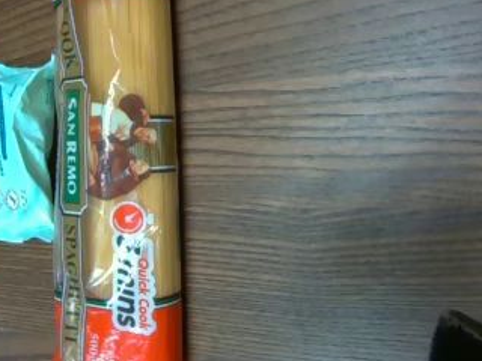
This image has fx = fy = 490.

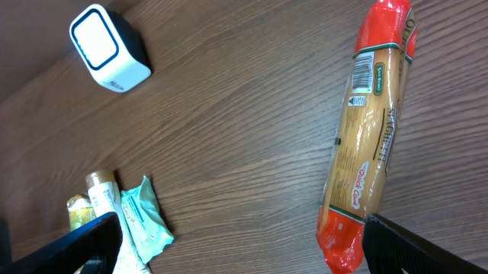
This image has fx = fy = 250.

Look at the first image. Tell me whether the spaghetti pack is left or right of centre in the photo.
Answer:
Left
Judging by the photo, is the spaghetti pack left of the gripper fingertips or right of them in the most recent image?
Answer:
Right
